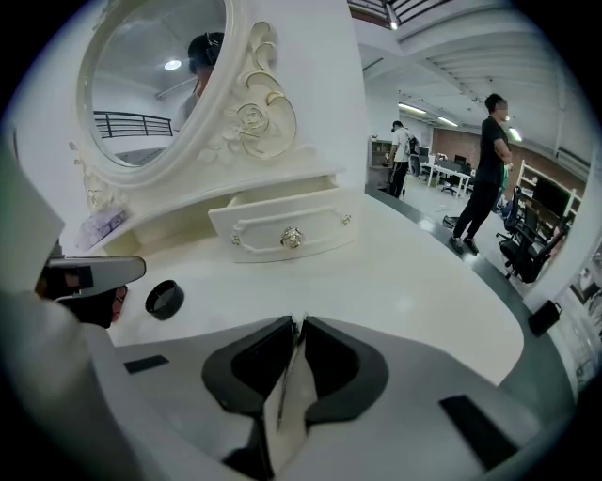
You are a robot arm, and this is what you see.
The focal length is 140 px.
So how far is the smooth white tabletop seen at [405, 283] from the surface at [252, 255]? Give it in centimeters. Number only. 17.1
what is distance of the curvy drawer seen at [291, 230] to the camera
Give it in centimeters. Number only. 14.2
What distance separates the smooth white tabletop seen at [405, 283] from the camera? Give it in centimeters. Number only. 12.5
